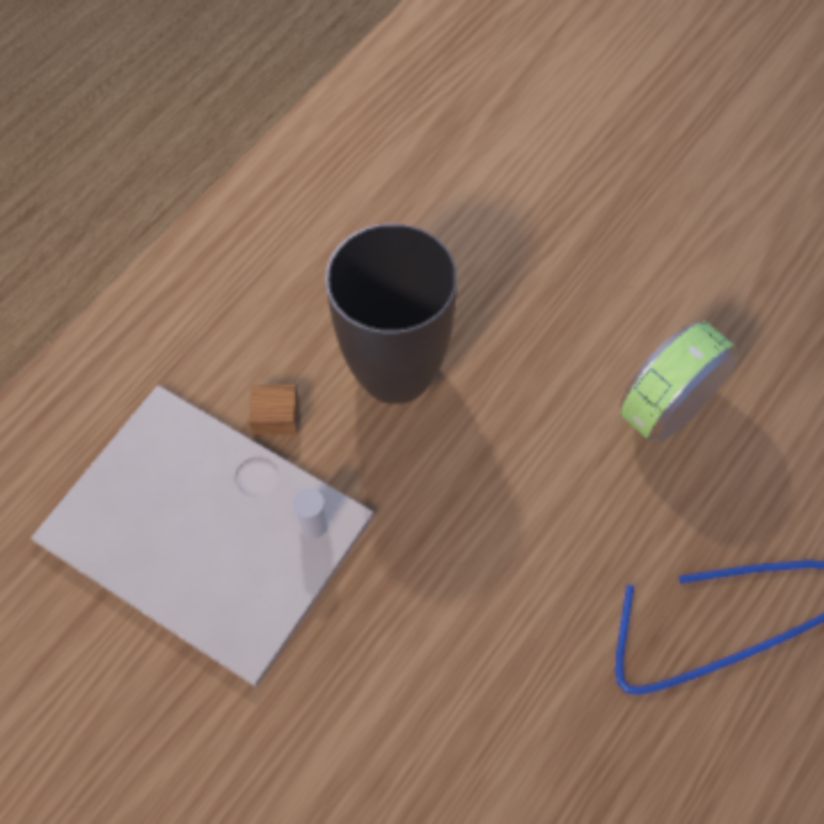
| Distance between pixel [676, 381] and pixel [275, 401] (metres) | 0.272 meters |
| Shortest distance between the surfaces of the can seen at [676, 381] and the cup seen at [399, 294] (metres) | 0.121 meters |
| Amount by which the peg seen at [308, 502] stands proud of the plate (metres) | 0.039 meters |
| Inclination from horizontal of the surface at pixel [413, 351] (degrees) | 88 deg |
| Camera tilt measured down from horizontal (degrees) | 63 deg |
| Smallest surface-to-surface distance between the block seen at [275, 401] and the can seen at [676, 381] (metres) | 0.223 meters |
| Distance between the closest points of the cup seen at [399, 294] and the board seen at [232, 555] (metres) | 0.071 meters |
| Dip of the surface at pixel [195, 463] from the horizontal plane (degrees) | 0 deg |
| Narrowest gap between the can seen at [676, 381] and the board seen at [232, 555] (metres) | 0.181 meters |
